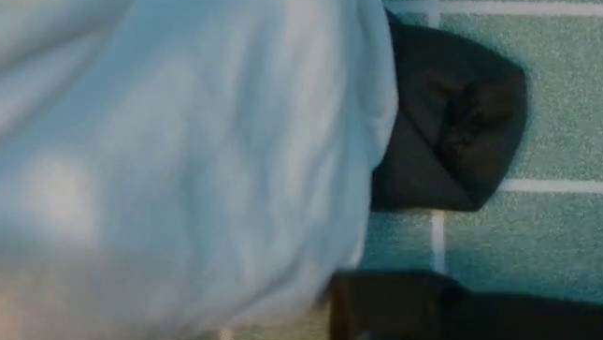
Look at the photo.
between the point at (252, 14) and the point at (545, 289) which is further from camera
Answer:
The point at (545, 289).
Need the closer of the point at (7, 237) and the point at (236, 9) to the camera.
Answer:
The point at (7, 237).
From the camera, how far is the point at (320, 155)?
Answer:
Roughly 15.4 cm.
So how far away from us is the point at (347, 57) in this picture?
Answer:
Roughly 15.4 cm.
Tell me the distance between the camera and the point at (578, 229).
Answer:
Roughly 19.3 cm.
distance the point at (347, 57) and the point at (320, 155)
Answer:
Roughly 1.8 cm.
